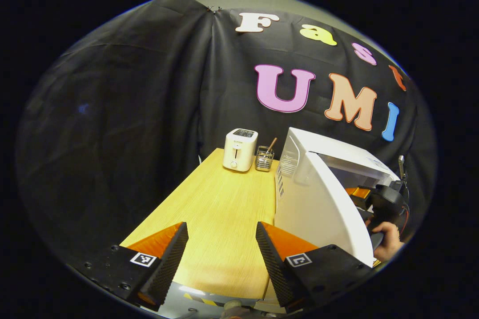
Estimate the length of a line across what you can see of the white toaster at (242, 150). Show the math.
Physical span ≈ 12.3 cm
Opposite edges: (224, 147), (254, 152)
Span in the image = √((254 − 224)² + (152 − 147)²) = 30 px
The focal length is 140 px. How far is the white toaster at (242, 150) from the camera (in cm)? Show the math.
Distance = focal length × physical span / span in the image = 140 × 12.3 / 30 = 57.4 cm
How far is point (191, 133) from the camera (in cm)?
79.6
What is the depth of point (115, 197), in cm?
38.1
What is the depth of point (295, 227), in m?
0.212
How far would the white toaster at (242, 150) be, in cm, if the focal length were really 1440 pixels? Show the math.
Distance = focal length × physical span / span in the image = 1440 × 12.3 / 30 = 590.4 cm
